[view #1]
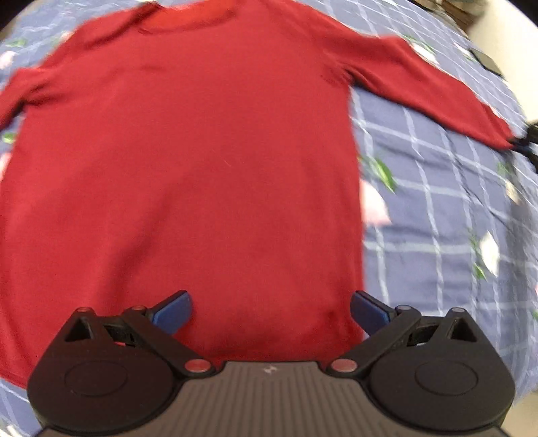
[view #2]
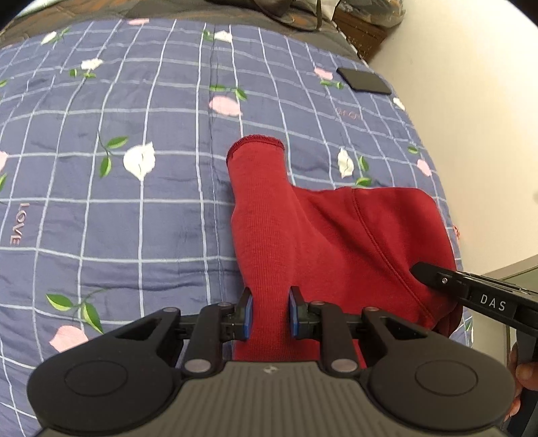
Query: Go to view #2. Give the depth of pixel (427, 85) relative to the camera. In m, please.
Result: 1.064 m.
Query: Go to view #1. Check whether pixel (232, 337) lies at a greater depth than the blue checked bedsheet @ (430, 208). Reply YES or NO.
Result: NO.
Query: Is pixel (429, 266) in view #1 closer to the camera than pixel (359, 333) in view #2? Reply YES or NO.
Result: NO.
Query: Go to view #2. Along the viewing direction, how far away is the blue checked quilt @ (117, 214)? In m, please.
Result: 0.236 m.
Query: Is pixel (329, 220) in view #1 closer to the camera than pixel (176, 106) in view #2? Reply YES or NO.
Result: YES.
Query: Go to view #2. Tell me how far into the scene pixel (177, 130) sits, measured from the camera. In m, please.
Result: 0.290 m.
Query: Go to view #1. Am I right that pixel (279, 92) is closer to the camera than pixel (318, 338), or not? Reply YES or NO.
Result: NO.
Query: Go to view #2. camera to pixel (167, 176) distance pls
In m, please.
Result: 0.271 m.
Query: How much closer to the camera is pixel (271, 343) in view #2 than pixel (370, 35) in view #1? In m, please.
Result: 0.129 m.
